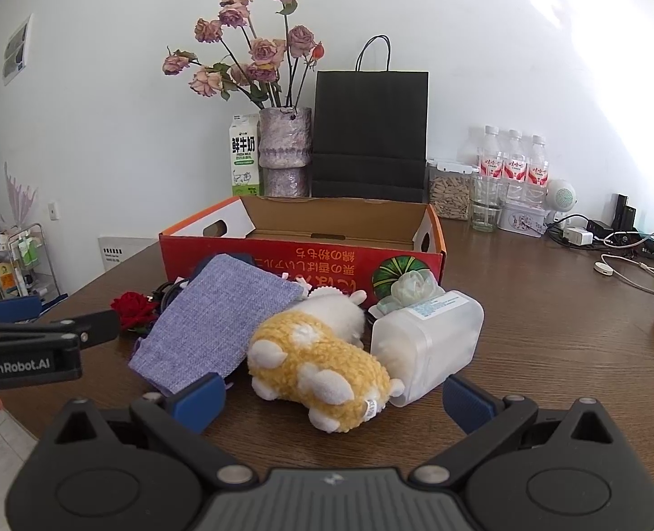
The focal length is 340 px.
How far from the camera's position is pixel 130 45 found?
83.8cm

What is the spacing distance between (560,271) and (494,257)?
125mm

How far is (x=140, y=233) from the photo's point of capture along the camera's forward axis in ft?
3.667

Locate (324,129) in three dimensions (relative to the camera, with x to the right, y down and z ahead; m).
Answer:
(-0.006, -0.309, 0.718)

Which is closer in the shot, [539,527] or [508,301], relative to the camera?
[539,527]

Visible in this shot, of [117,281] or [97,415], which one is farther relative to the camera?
[117,281]

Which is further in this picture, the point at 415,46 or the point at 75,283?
the point at 75,283

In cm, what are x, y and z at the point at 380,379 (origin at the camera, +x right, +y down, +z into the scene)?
(3.3, 7.1, 19.8)

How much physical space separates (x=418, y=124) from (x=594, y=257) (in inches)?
18.37

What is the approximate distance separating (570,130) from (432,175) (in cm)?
41.6

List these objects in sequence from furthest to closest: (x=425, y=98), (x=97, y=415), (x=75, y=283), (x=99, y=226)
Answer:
1. (x=75, y=283)
2. (x=99, y=226)
3. (x=425, y=98)
4. (x=97, y=415)

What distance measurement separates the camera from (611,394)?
0.682 feet

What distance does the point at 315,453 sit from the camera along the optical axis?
191 mm

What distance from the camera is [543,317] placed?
33.6 cm

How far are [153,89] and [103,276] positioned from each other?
0.781m

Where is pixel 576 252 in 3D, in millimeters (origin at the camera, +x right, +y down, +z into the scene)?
(516, -40, 556)

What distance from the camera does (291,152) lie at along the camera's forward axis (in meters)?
0.752

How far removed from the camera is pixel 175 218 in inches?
41.30

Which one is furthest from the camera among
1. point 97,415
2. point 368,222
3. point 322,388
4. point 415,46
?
point 415,46

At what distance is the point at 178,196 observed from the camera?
1014 mm

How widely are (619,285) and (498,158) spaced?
15.93 inches

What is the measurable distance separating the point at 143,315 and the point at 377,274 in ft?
0.793

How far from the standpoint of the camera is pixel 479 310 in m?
0.238
